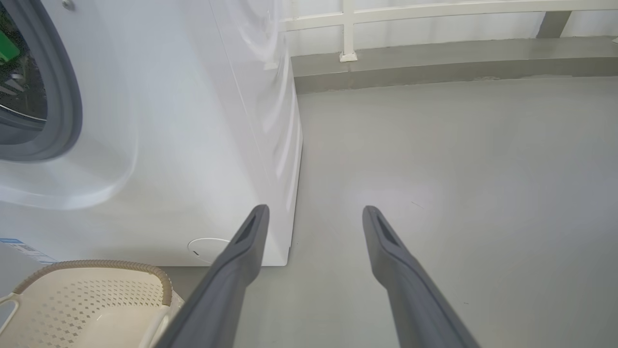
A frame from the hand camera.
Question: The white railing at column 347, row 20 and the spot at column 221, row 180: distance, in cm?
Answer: My estimate is 81.7 centimeters.

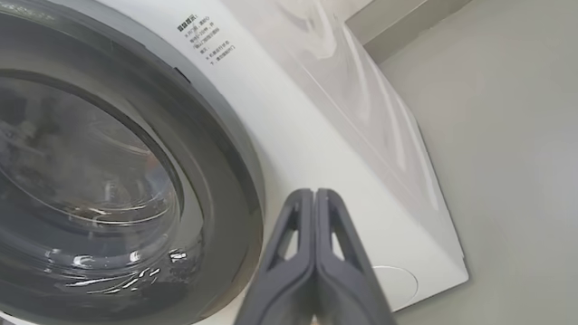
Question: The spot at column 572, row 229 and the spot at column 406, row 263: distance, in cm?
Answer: My estimate is 20.6 centimeters.

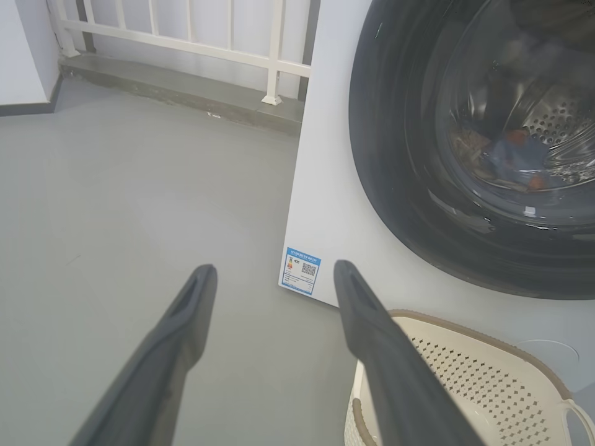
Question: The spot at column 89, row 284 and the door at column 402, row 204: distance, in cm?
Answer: My estimate is 61.0 centimeters.

